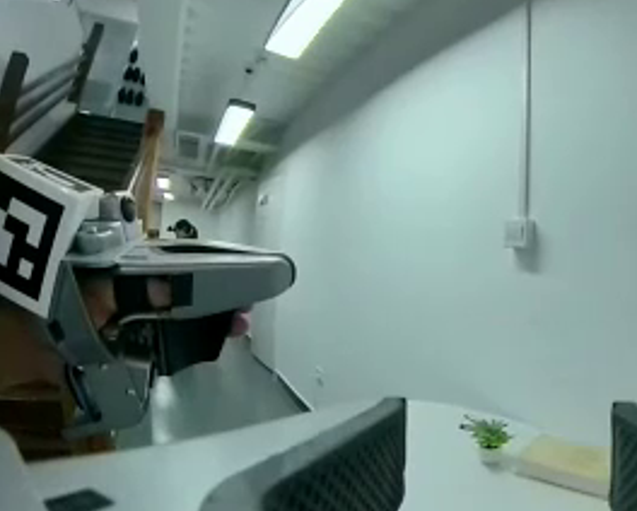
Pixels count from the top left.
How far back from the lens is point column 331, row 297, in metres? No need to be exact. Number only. 2.37
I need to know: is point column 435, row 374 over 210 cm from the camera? No.
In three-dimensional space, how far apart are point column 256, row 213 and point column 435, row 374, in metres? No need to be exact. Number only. 3.83
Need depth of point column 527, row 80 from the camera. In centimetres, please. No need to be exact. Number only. 95
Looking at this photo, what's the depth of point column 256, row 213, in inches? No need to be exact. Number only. 191
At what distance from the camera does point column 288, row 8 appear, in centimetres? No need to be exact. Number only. 145
